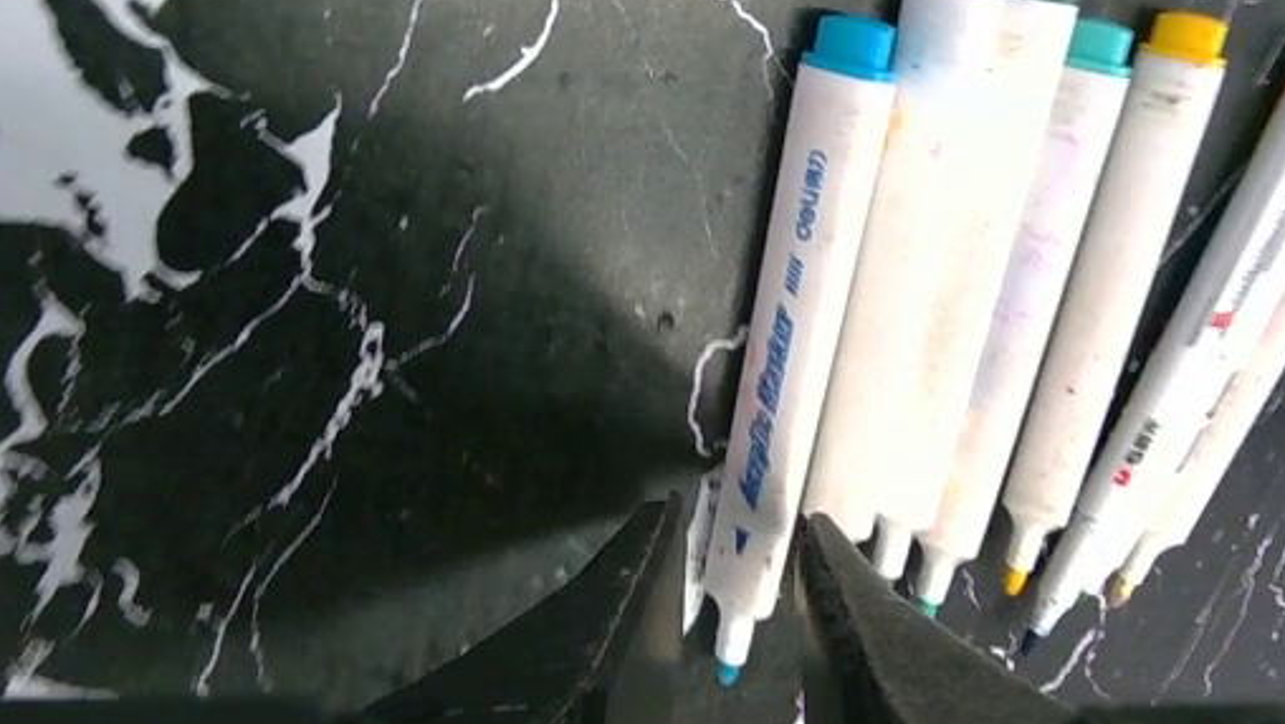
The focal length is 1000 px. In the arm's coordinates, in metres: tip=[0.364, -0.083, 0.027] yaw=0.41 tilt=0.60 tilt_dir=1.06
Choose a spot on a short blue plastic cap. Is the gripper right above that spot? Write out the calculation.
Short blue plastic cap: pixel (853, 44)
Where the gripper would land: (706, 490)
Offset right in the image ≈ 0.020 m
Offset up in the image ≈ 0.066 m
Image right, in the arm's axes = (cos(yaw), sin(yaw)) = (cos(0.41), sin(0.41)) = (0.917, 0.399)
Image up, in the arm's axes = (-sin(yaw), cos(yaw)) = (-0.399, 0.917)
Move = offset right * image right + offset up * image up = 0.020 * (0.917, 0.399) + 0.066 * (-0.399, 0.917) = (-0.008, 0.069) m
Target = tip + move = (0.364, -0.083) + (-0.008, 0.069) = (0.356, -0.014) m
Distance to move = sqrt((-0.008)^2 + 0.069^2) = 0.069 m
Lined up (within 0.02 m)? 0.069 >= 0.02, so no
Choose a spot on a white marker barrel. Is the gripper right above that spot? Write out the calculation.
White marker barrel: pixel (843, 102)
Where the gripper would land: (706, 490)
Offset right in the image ≈ 0.018 m
Offset up in the image ≈ 0.060 m
Image right, in the arm's axes = (cos(yaw), sin(yaw)) = (cos(0.41), sin(0.41)) = (0.917, 0.399)
Image up, in the arm's axes = (-sin(yaw), cos(yaw)) = (-0.399, 0.917)
Move = offset right * image right + offset up * image up = 0.018 * (0.917, 0.399) + 0.060 * (-0.399, 0.917) = (-0.007, 0.062) m
Target = tip + move = (0.364, -0.083) + (-0.007, 0.062) = (0.357, -0.021) m
Distance to move = sqrt((-0.007)^2 + 0.062^2) = 0.062 m
Lined up (within 0.02 m)? 0.062 >= 0.02, so no
